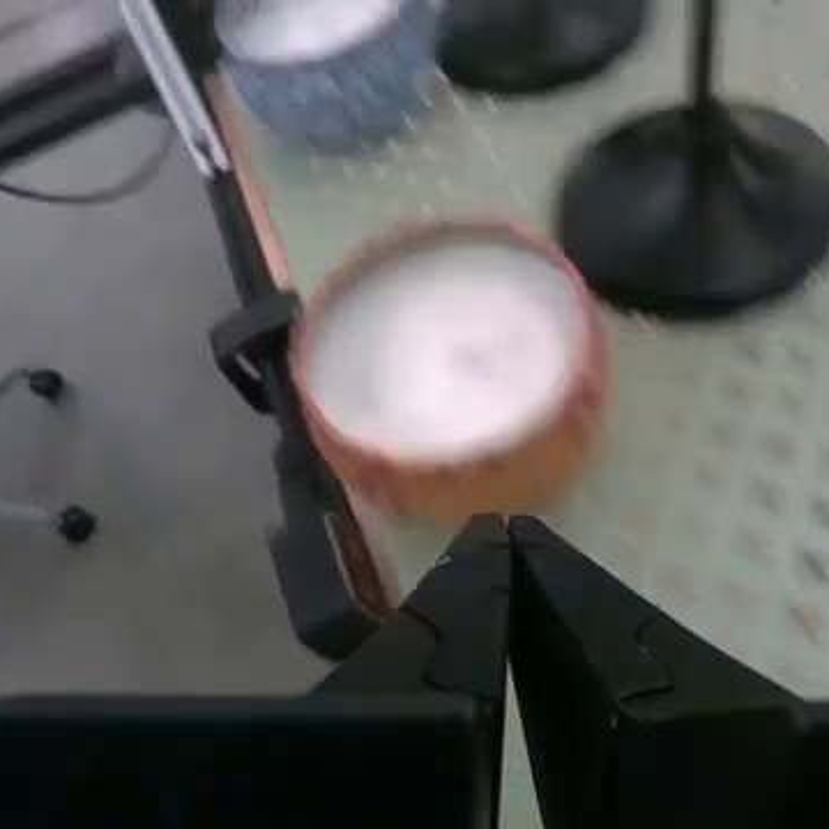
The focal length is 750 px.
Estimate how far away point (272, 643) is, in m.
1.190
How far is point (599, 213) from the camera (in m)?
0.178
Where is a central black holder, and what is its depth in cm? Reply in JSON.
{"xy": [703, 192], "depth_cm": 16.6}
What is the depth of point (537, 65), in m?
0.216
